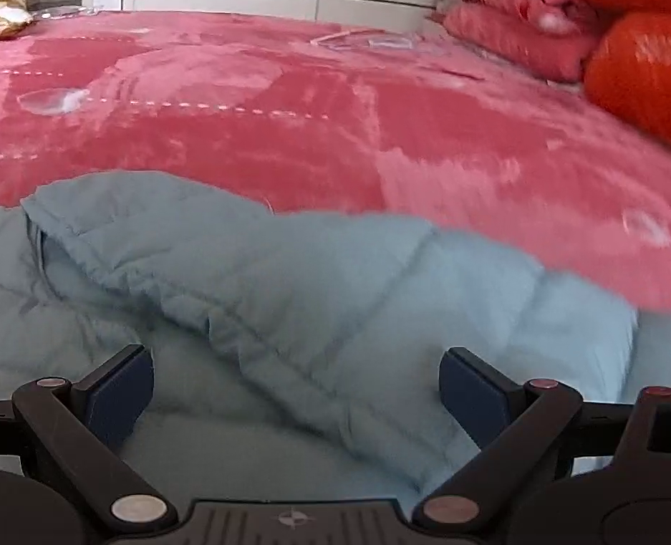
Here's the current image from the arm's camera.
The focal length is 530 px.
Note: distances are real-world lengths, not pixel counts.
[INFO] pixel [41, 251] distance from pixel [81, 405]: 5 inches
[INFO] pixel [391, 53] distance from lens: 33 inches
[INFO] larger camera distance pixel [81, 405] or pixel [41, 251]: Pixel [41, 251]
[INFO] range to pixel [107, 423]: 4 inches
[INFO] range to pixel [380, 476]: 5 inches
